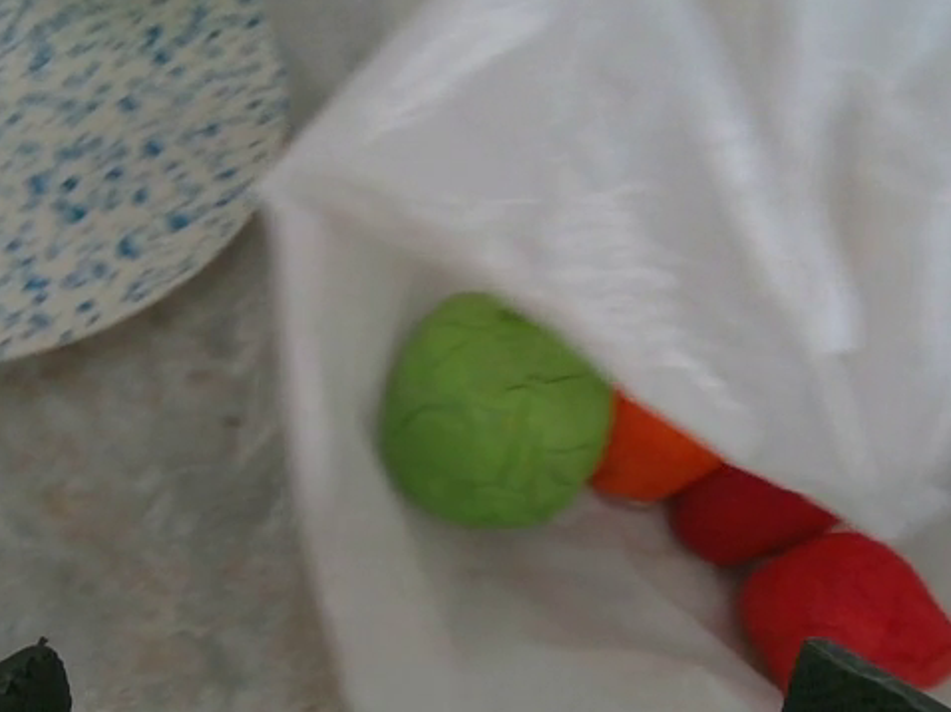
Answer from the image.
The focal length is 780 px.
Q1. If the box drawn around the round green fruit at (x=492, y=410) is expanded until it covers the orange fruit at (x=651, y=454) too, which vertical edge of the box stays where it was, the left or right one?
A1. left

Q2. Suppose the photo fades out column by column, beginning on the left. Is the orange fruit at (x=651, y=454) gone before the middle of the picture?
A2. no

